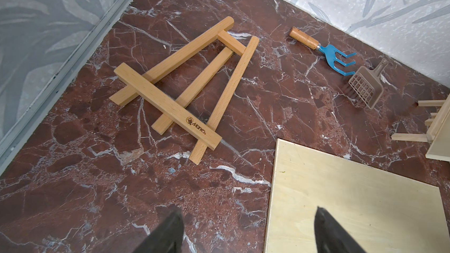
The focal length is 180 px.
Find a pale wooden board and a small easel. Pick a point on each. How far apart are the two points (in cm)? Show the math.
Pale wooden board: at (387, 208), depth ≈ 38.5 cm
Small easel: at (140, 86), depth ≈ 27.5 cm
Offset in the image plane ≈ 52.1 cm
Depth offset = 38.5 - 27.5 = 11.0 cm
Total distance = sqrt(offset in the image plane^2 + depth offset^2) = sqrt(52.1^2 + 11.0^2) = 53.2 cm
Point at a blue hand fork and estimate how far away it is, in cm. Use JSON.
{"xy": [297, 34], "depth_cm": 45.6}
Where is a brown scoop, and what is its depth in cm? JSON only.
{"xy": [364, 81], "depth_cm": 50.1}
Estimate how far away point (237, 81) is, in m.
0.350
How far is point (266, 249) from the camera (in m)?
0.293
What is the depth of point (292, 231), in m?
0.313
